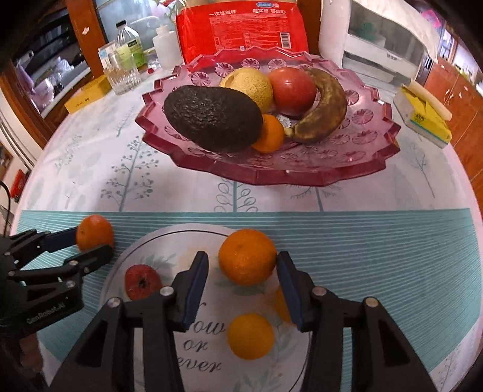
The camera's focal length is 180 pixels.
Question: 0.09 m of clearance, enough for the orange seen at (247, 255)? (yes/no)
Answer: Yes.

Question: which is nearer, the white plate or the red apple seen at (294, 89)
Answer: The white plate.

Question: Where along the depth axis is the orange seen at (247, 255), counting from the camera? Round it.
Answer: 0.11 m.

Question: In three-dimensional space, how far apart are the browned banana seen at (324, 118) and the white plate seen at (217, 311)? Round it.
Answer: 0.21 m.

